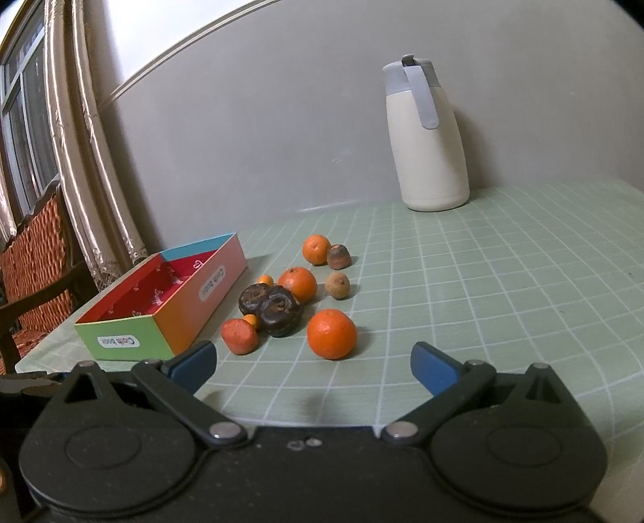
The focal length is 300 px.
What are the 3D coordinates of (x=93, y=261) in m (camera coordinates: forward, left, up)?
(0.752, 0.692, 0.039)

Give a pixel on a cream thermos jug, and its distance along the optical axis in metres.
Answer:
(427, 136), 0.421 metres

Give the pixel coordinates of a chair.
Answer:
[36, 257]

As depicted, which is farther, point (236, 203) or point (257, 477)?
point (236, 203)

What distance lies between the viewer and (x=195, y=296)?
33.1 centimetres

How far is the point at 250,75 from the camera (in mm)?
570

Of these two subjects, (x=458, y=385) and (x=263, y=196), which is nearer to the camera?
(x=458, y=385)

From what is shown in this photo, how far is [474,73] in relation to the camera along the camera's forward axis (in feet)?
1.455

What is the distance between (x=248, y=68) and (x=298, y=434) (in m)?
0.731

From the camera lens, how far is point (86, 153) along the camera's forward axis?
0.672 m

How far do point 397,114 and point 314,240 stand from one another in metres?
0.263

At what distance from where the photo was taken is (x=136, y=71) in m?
0.632

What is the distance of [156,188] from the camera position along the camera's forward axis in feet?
2.556

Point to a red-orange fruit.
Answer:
[240, 336]

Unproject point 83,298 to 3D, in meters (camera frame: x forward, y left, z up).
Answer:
(0.809, 0.800, -0.085)

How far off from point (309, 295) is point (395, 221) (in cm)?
25.3

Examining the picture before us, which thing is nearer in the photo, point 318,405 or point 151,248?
point 318,405

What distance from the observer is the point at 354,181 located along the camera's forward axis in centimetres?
62.7

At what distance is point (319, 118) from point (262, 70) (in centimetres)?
18.4

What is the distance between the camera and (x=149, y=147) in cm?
72.4
